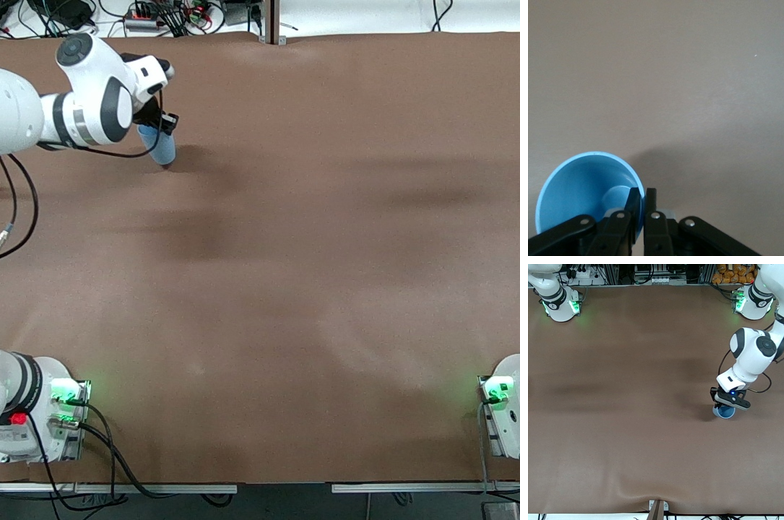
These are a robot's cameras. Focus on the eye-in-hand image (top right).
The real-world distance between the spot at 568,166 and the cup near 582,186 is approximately 1.2 inches.
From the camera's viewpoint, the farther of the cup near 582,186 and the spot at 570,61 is the spot at 570,61.
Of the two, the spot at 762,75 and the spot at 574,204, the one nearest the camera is the spot at 574,204.
